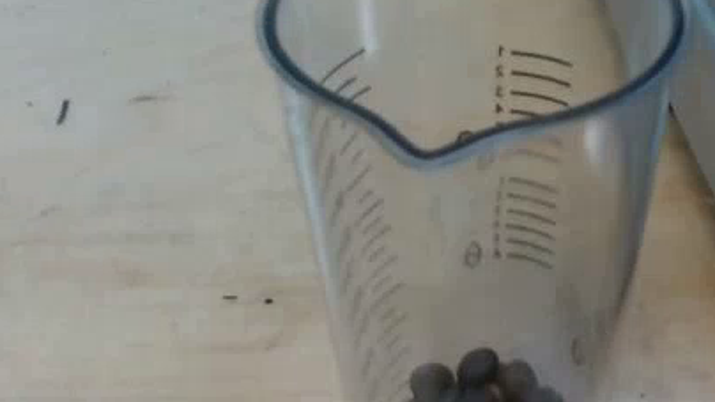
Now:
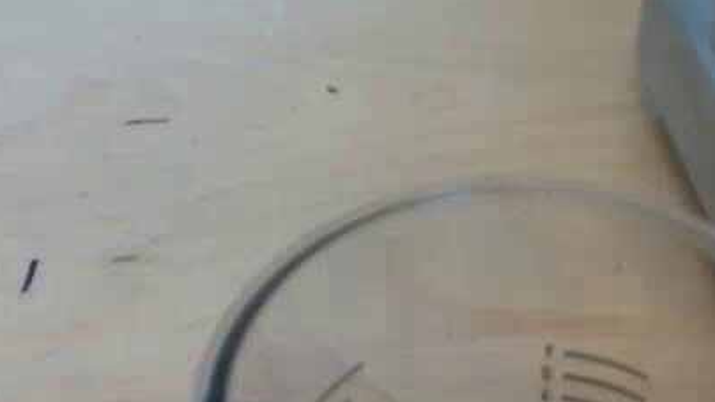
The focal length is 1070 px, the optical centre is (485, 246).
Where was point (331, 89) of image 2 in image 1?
out of view
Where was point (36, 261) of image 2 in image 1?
[67, 101]
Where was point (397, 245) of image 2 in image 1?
out of view
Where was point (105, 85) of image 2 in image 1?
out of view
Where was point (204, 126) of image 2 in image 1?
out of view
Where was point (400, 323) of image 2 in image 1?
[371, 15]
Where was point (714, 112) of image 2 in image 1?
out of view
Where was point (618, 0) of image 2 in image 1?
out of view
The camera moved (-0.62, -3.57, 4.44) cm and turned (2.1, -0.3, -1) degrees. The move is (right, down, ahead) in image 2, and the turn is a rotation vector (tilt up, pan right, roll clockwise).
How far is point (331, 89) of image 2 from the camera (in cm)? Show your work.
Match in image 1: out of view, so can't triangulate
Depth ≈ 33.1 cm
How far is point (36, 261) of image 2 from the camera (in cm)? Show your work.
Match in image 1: (67, 101)
Lens distortion: small
Corrected for the turn = (67, 101) rotated by (-2.1, 0.3, 1) degrees = (77, 134)
Shift in y = 134 − 261 = -127 px
Pixels from centre = 134 − 246 = -112 px
Depth = (focal length × move down − pixels from centre × move ahead) / shift = (1070 × (-3.57) − (-112) × 4.44) / (-127) = (-3819.9 − (-497.28)) / (-127) = -3322.62 / (-127) = 26.2 cm
